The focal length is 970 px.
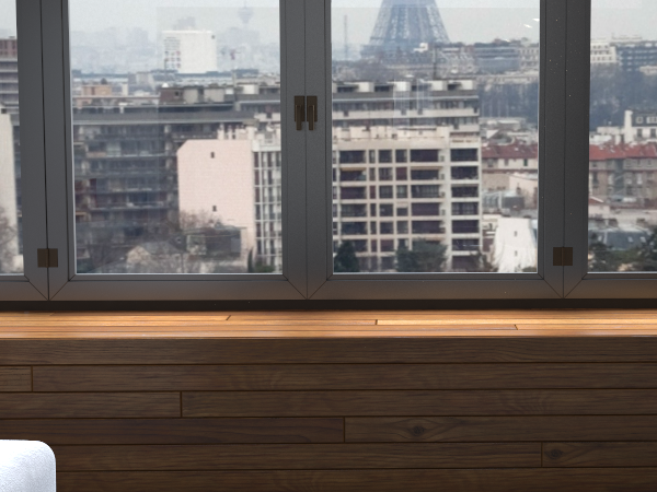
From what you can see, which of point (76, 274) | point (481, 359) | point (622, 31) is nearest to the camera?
point (481, 359)

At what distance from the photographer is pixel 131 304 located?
147 inches

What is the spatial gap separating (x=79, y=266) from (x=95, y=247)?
0.31 ft

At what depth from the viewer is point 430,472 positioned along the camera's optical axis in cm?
326

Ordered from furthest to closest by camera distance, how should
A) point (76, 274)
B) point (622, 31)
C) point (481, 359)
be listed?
point (76, 274)
point (622, 31)
point (481, 359)

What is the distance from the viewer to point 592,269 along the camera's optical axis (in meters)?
3.60

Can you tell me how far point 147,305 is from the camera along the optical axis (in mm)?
3729

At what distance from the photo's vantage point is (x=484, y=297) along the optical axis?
3628 mm

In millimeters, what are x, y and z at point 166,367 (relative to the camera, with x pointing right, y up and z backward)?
(-524, -397, -3277)

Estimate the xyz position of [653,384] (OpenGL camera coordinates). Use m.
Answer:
(1.08, -0.46, -3.17)

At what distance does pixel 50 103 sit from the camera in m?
3.65

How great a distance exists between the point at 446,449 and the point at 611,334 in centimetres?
67

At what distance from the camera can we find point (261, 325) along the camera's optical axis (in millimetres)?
3430

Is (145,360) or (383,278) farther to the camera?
(383,278)

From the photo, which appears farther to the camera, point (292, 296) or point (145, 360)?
point (292, 296)

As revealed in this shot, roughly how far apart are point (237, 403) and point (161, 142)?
3.39 ft

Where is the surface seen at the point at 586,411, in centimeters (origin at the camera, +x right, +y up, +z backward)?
(86, -55, -320)

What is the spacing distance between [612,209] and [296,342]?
130cm

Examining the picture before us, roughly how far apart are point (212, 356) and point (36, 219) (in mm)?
951

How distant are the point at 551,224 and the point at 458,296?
0.44 metres

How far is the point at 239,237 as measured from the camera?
3682 mm

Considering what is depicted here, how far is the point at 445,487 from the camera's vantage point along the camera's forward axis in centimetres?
326

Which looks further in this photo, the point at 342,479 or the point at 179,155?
the point at 179,155
